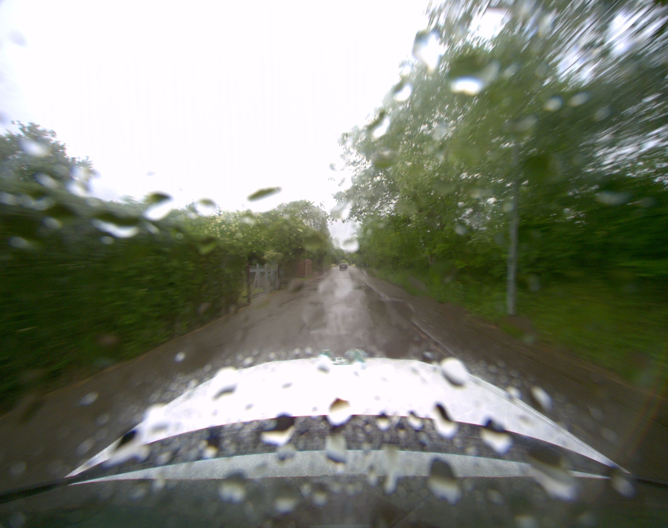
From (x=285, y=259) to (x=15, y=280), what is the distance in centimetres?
1225

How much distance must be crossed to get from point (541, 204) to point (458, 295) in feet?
10.8

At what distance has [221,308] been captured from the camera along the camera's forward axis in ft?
23.4

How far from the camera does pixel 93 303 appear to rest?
3.37 m

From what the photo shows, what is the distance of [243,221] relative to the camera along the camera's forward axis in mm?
15993

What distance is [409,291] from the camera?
11.7 m

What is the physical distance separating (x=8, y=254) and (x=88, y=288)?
0.93 metres

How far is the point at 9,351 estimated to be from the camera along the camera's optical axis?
2.53 metres

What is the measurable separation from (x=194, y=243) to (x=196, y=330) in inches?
77.1

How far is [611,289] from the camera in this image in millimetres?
4036

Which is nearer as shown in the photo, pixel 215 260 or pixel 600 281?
pixel 600 281

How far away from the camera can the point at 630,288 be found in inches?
150

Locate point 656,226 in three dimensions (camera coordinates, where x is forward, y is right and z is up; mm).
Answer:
(3128, 3972, 445)

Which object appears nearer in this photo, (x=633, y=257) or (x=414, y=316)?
(x=633, y=257)

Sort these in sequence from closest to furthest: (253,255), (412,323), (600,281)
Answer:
(600,281) → (412,323) → (253,255)

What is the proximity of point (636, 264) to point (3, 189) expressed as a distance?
7148 mm

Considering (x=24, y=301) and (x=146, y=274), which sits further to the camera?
(x=146, y=274)

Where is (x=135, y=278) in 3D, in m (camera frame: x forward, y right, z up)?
(4.05, -3.29, -0.26)

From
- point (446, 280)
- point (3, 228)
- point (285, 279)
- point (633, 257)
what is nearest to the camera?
point (3, 228)

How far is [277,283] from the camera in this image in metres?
14.0

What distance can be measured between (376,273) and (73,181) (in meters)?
22.7

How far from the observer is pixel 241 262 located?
27.4ft

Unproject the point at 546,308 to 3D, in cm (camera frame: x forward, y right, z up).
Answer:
(472, 392, -86)
